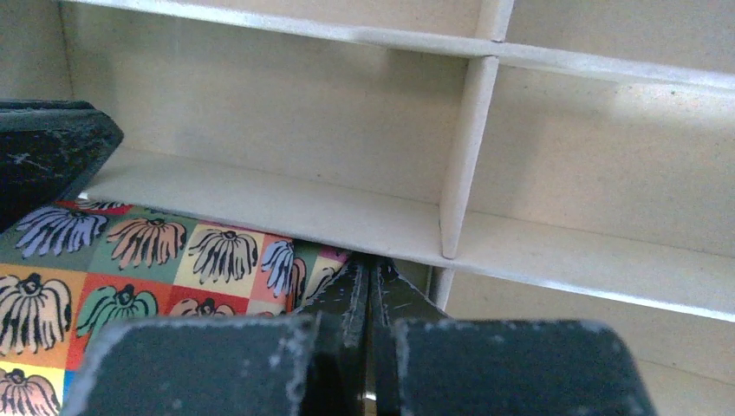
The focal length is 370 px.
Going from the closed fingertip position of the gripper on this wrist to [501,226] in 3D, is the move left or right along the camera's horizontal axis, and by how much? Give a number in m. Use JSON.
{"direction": "right", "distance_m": 0.048}

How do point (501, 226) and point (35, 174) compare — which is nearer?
point (35, 174)

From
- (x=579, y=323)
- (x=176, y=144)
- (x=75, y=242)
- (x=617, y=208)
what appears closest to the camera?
(x=579, y=323)

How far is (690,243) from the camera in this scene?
5.40 inches

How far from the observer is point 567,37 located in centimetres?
12.2

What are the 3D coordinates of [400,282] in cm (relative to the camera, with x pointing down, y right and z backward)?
(2.0, 0.8, -10.3)

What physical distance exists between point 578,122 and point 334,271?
98 mm

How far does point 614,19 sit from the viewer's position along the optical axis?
11.8cm

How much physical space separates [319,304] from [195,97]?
0.107 meters

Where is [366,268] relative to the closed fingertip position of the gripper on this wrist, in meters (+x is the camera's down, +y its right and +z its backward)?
(0.001, -0.001, 0.033)

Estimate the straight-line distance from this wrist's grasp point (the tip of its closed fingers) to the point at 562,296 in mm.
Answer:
82

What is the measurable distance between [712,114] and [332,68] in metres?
0.130

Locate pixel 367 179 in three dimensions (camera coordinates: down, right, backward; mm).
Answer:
(-11, -1, -147)

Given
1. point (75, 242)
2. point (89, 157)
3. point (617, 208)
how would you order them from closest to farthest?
point (75, 242), point (89, 157), point (617, 208)

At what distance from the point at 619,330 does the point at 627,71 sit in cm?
11.6

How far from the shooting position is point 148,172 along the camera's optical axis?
140 millimetres

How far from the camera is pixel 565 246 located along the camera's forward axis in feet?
0.415

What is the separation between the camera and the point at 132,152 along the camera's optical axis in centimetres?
15.8

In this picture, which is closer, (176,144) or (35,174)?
(35,174)

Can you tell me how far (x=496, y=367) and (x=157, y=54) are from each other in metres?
0.166

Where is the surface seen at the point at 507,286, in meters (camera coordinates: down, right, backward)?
(0.033, 0.057, -0.155)

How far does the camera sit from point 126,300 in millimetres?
90

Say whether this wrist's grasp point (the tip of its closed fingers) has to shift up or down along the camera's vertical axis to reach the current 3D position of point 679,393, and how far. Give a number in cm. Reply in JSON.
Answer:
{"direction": "down", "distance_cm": 6.2}

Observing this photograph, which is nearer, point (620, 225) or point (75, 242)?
point (75, 242)

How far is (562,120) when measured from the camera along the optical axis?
0.427ft

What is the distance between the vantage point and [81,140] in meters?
0.112

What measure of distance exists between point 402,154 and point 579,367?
4.56 inches
